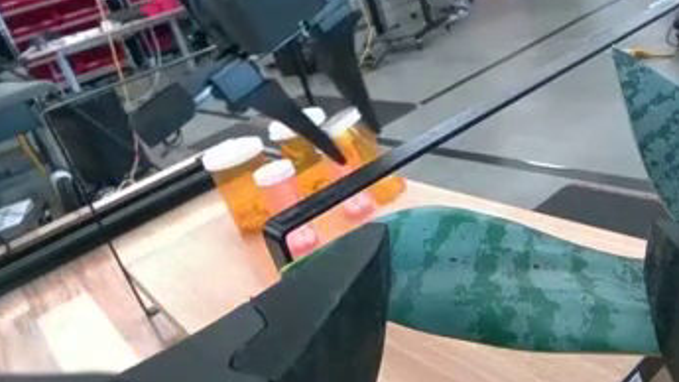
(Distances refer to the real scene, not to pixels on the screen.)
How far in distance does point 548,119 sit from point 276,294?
3015 mm

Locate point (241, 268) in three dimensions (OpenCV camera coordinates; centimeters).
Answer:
(-7.1, 5.8, 50.8)

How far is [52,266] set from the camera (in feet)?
2.526

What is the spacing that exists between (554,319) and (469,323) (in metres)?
0.017

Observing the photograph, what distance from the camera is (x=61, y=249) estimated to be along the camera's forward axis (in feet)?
2.532

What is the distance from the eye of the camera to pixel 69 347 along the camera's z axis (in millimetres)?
585

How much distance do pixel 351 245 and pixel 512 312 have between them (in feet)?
0.146

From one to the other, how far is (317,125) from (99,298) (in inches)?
13.67

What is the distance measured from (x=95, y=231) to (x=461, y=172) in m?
2.068

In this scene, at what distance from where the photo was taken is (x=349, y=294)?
82 millimetres

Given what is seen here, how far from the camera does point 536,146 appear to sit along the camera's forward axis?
2662 mm

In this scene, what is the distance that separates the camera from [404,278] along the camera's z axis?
0.123 m

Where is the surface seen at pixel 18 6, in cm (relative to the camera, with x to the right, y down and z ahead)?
(-205.5, -122.0, 447.0)

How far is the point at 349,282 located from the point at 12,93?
1.219 m

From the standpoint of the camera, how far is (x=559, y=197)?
212.0cm

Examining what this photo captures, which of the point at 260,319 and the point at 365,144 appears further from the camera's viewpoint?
the point at 365,144

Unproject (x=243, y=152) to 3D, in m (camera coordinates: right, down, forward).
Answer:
(-0.075, -0.033, 0.536)

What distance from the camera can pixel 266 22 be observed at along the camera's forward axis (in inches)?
13.13

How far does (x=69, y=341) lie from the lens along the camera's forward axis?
596mm
